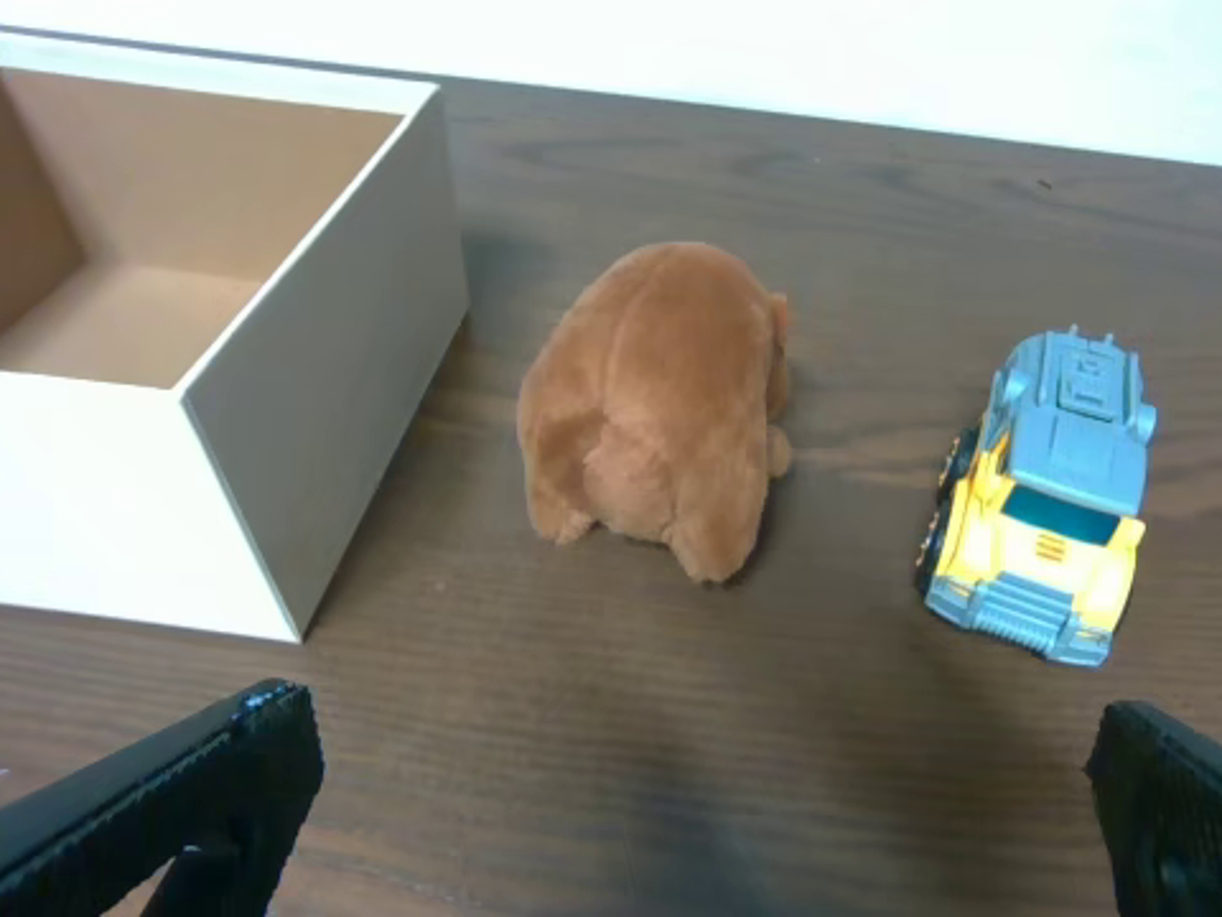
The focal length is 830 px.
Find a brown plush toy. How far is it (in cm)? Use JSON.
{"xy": [658, 380], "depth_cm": 24.3}
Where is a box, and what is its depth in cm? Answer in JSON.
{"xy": [182, 289], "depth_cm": 37.2}
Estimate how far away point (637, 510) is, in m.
0.26
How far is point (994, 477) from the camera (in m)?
0.25
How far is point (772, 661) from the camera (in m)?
0.26
